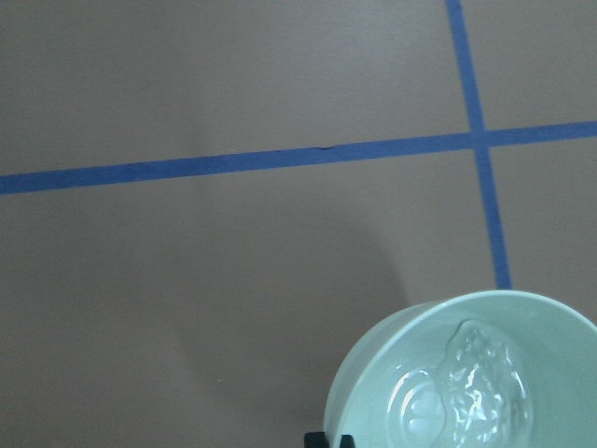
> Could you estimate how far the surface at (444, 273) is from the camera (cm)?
25.7 centimeters
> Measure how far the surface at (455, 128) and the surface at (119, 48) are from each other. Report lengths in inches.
7.8 inches
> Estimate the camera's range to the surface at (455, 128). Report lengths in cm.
26.2 centimeters
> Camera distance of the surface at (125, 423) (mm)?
229 millimeters
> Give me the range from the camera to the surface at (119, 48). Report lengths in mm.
237 millimeters
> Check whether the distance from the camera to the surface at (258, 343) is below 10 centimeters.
No
